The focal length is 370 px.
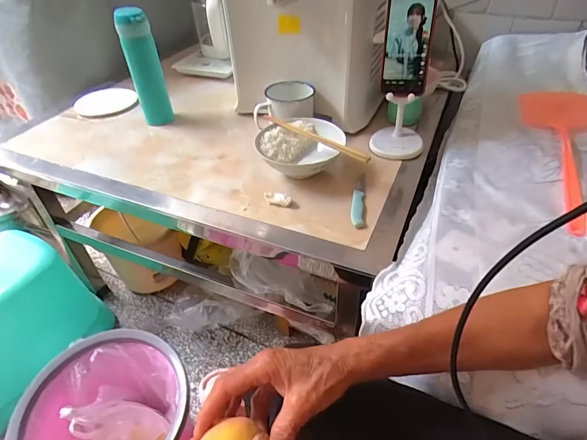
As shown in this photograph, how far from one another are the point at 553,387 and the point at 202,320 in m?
0.760

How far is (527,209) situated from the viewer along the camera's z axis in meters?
0.558

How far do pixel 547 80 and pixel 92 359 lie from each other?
1.104 meters

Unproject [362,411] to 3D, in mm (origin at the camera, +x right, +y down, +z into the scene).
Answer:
(76, 211, 412)

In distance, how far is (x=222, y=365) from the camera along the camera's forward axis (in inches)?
36.96

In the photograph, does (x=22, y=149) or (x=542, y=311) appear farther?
(x=22, y=149)

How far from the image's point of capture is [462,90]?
35.42 inches

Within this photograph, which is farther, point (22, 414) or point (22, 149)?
point (22, 149)

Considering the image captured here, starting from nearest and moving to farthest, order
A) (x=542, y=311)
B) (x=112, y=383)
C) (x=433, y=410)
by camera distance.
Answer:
(x=542, y=311) < (x=433, y=410) < (x=112, y=383)

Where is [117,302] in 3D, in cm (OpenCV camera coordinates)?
(-51.0, 24.0, 108.8)

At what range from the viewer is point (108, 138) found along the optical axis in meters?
0.779

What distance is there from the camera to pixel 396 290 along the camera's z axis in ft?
1.476

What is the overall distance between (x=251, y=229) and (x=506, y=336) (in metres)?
0.357

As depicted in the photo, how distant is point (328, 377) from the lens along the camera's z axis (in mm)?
329

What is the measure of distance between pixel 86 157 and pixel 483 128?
30.91 inches

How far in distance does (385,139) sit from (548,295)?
0.430 metres

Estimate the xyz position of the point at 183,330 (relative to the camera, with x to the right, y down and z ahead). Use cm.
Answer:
(-29.4, 29.5, 100.5)

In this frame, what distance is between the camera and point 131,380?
2.298ft

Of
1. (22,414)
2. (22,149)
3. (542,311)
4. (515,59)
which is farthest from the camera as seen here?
(515,59)

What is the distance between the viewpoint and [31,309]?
0.817m

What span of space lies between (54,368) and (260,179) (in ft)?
1.553

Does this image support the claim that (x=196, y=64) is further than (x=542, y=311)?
Yes

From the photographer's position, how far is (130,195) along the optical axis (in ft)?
2.065
